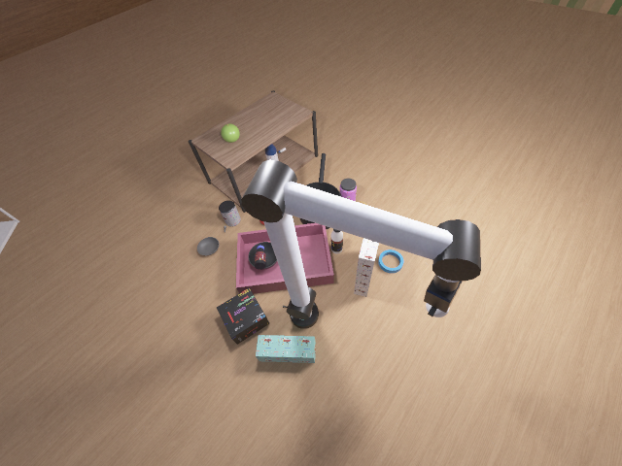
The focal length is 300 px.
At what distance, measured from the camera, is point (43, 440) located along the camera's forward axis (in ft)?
3.192

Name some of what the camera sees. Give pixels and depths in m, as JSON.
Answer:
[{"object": "box", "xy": [286, 349], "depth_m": 1.014}, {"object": "jar", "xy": [348, 188], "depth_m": 1.329}, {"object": "can", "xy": [229, 213], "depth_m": 1.342}]

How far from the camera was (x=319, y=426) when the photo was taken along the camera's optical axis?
94.7 cm

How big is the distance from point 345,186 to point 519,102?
4.439 feet

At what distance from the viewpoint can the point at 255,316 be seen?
3.546 ft

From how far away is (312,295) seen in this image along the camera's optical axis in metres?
1.041

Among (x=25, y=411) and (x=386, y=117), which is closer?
(x=25, y=411)

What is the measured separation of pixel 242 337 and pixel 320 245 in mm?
496

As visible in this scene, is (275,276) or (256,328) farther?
(275,276)

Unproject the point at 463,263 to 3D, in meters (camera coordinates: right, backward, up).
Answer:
(0.276, -0.546, -0.056)

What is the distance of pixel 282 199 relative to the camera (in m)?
0.556

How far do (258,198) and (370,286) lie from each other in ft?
2.592

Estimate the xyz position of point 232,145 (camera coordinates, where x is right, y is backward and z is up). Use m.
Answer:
(-0.349, -1.342, 0.392)

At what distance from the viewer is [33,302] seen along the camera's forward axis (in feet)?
4.136

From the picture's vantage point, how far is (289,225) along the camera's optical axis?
2.147ft

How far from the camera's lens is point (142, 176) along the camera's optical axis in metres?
1.665

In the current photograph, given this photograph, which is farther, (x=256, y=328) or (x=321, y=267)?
(x=321, y=267)

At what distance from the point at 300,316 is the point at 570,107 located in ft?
6.601
